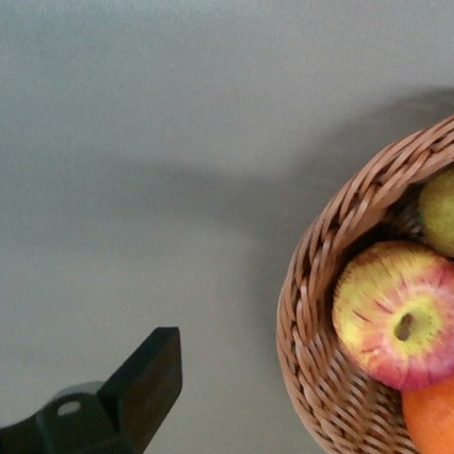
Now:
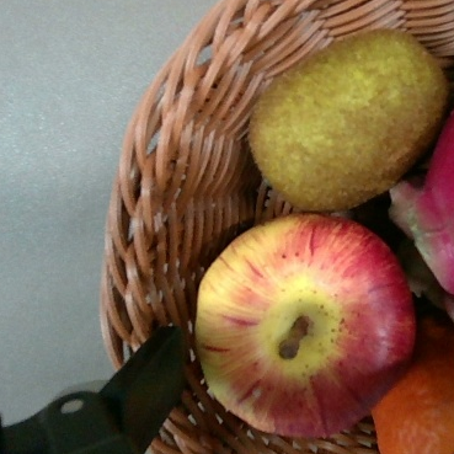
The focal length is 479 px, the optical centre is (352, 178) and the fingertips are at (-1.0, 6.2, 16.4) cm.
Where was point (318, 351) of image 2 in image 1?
[417, 342]
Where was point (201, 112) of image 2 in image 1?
[414, 175]
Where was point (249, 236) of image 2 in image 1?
[404, 257]
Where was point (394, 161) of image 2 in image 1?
out of view
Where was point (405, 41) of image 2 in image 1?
out of view
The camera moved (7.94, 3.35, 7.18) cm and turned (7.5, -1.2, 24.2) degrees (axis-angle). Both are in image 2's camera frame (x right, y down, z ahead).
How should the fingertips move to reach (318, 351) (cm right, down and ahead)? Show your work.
In image 1: (417, 342)
Lens distortion: small
Corrected for the turn = (417, 342) rotated by (-7.5, 1.2, -24.2) degrees = (509, 368)
Shift in x = 509 - 318 = 191 px
Pixels from centre = 509 - 352 = 157 px
Depth = (focal length * move right - pixels from centre * move ahead) / shift = (479 * 7.94 - 157 * 7.18) / 191 = (3803.26 - 1127.26) / 191 = 2676 / 191 = 14.0 cm
Right of the camera = (x - centre x) * depth / focal length = (318 - 352) * 14.0 / 479 = -1.0 cm
Down from the camera = (y - centre y) * depth / focal length = (351 - 178) * 14.0 / 479 = 5.1 cm
From the fingertips = (right, down, depth) - fingertips = (-1.0, 5.1, 14.0) - (-1.0, 6.2, 16.4) = (0.0, -1.1, -2.4) cm
Would closing now pinch that exact spot? maybe
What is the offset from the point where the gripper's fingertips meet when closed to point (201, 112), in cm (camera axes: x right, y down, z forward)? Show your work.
In image 1: (414, 175)
Lens distortion: small
Corrected for the turn = (414, 175) rotated by (-7.5, 1.2, -24.2) degrees = (431, 209)
Shift in x = 431 - 201 = 230 px
Pixels from centre = 431 - 352 = 79 px
Depth = (focal length * move right - pixels from centre * move ahead) / shift = (479 * 7.94 - 79 * 7.18) / 230 = (3803.26 - 567.22) / 230 = 3236.04 / 230 = 14.1 cm
Right of the camera = (x - centre x) * depth / focal length = (201 - 352) * 14.1 / 479 = -4.4 cm
Down from the camera = (y - centre y) * depth / focal length = (112 - 178) * 14.1 / 479 = -1.9 cm
From the fingertips = (right, down, depth) - fingertips = (-4.4, -1.9, 14.1) - (-1.0, 6.2, 16.4) = (-3.4, -8.1, -2.3) cm
Would closing now pinch that exact spot? no
